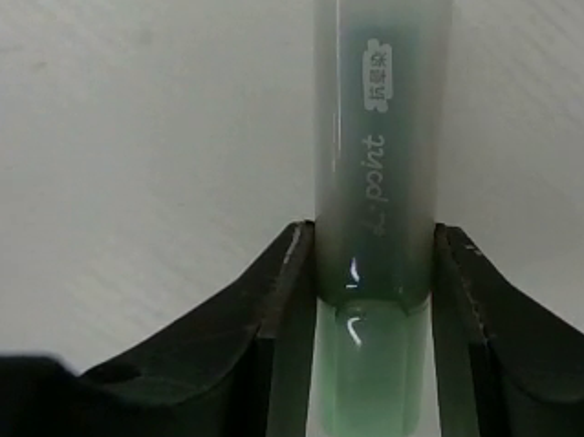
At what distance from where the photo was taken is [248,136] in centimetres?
17.5

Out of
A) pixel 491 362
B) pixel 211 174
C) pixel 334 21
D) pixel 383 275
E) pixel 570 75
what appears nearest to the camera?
pixel 491 362

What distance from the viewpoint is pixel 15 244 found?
0.642ft

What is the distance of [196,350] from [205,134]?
0.317 feet

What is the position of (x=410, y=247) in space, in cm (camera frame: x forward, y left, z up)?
(13.5, -2.3, -0.5)

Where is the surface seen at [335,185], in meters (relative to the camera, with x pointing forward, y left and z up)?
(0.132, -0.008, 0.006)

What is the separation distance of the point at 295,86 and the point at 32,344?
0.348 feet

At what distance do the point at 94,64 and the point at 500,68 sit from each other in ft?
0.309

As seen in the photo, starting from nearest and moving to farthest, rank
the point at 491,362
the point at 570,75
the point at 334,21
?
1. the point at 491,362
2. the point at 334,21
3. the point at 570,75

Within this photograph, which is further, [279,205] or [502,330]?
[279,205]

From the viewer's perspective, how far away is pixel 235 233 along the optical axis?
0.188m

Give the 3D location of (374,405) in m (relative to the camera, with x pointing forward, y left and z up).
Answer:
(0.153, -0.017, -0.038)

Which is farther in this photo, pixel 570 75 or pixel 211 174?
pixel 211 174

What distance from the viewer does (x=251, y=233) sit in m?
0.188

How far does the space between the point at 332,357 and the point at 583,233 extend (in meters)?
0.077

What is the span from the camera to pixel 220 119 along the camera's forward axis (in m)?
0.174

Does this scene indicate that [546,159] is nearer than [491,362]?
No

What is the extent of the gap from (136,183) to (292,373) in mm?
92

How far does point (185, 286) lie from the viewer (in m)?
0.198

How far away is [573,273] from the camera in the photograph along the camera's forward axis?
18.6cm

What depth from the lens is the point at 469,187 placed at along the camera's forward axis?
6.96 inches

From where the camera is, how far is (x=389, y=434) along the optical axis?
0.511ft

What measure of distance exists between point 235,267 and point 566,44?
10.0cm
